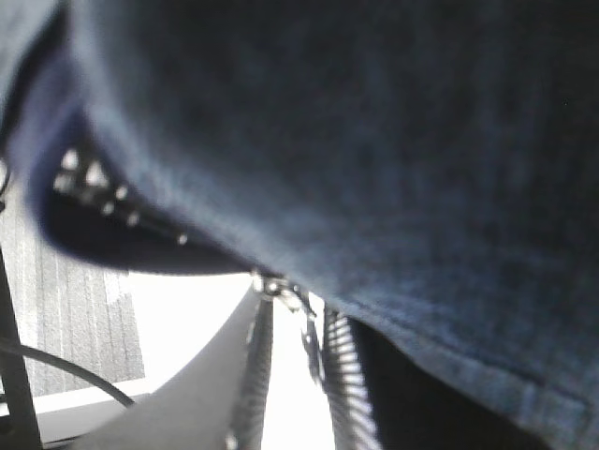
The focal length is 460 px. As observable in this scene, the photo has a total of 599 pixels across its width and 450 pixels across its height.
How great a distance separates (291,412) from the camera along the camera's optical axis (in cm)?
16.7

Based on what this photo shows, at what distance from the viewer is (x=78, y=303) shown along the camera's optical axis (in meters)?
1.310

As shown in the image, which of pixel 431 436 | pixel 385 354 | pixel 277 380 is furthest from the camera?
pixel 277 380

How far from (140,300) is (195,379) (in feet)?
0.526

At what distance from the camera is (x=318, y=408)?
0.163m

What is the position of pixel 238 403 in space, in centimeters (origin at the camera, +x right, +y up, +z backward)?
(-0.9, -2.8, -6.6)

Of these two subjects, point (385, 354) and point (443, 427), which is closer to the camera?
point (443, 427)

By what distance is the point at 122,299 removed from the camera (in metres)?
1.236

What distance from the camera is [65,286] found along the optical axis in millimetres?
1365

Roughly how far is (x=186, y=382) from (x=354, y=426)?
3.0 cm

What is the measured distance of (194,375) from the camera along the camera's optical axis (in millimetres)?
75

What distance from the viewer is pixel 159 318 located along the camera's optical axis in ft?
0.693

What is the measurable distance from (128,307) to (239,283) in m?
1.123

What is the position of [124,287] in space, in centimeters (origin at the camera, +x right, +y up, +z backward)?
(-47.8, -21.5, -124.8)

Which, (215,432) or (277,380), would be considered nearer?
(215,432)

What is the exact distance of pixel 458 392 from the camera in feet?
0.229

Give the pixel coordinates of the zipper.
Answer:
(312,345)
